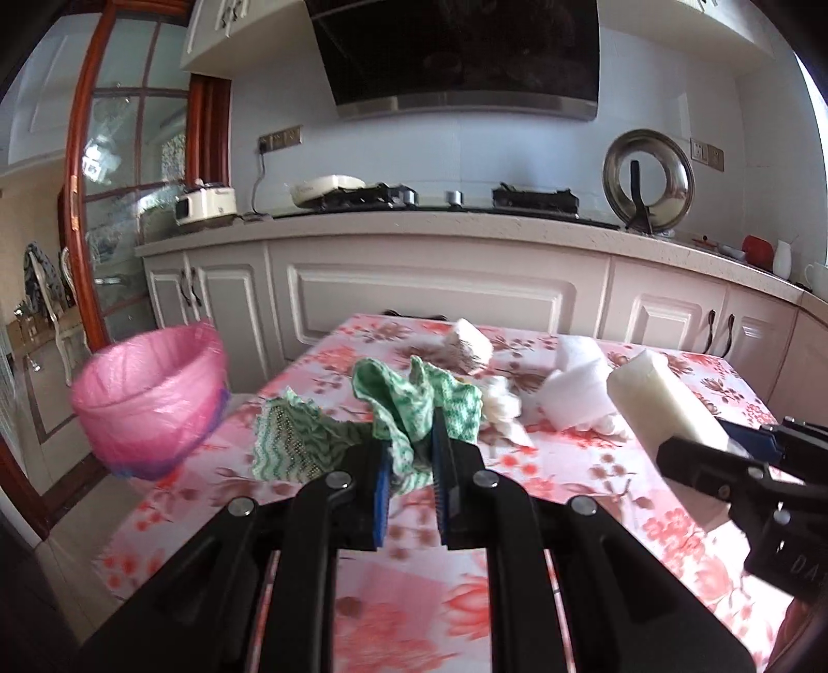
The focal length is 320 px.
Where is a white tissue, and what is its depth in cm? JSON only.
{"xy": [464, 344], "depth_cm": 42.2}
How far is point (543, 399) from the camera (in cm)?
30.9
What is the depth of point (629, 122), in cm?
71.3
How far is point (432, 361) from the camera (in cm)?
45.9
